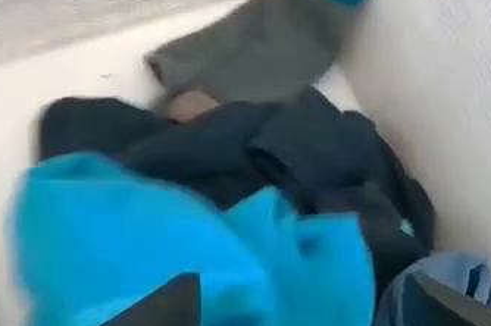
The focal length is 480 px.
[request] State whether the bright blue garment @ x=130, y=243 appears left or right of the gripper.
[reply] Left
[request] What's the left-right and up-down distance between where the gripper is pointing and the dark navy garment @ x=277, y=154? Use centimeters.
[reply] Left by 0.3 centimeters, then up by 0.3 centimeters
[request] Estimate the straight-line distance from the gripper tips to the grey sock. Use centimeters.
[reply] 24.5 centimeters
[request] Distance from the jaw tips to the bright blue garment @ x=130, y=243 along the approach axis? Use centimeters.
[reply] 4.1 centimeters
